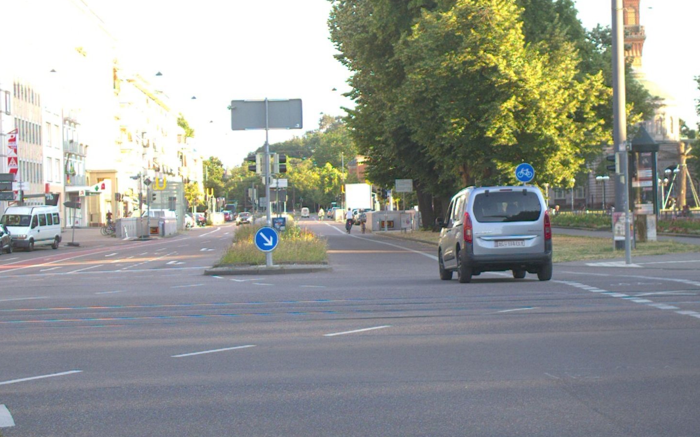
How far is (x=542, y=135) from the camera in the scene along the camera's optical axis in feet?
195

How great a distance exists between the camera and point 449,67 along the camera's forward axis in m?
59.4

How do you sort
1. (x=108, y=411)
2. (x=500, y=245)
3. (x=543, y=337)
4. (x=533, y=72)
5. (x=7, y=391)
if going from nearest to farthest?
1. (x=108, y=411)
2. (x=7, y=391)
3. (x=543, y=337)
4. (x=500, y=245)
5. (x=533, y=72)

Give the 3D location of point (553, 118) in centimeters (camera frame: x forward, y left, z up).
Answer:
(5954, -727, 355)

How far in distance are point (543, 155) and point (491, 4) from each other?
5.65 metres

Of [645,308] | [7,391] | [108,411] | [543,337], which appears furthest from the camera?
[645,308]

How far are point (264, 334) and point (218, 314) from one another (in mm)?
4137

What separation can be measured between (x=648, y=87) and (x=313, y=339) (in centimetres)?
4452

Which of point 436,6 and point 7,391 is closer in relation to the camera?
point 7,391

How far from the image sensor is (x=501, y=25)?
5865 centimetres

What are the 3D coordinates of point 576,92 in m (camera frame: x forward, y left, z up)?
(57.33, -7.81, 4.32)

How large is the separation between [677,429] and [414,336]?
25.6 ft

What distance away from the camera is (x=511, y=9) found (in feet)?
191

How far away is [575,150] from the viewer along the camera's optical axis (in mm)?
57692

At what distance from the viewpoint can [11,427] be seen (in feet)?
39.9

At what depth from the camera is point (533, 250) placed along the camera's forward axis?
102 ft

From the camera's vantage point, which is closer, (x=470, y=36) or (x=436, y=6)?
(x=470, y=36)

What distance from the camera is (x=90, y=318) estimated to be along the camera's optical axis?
24027mm

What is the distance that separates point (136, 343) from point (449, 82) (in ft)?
138

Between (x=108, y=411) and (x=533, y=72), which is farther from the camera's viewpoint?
(x=533, y=72)

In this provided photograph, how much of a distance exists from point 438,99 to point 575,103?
235 inches

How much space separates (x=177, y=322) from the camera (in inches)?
892

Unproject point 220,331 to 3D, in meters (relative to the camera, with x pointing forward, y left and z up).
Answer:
(20.59, 1.62, -1.40)
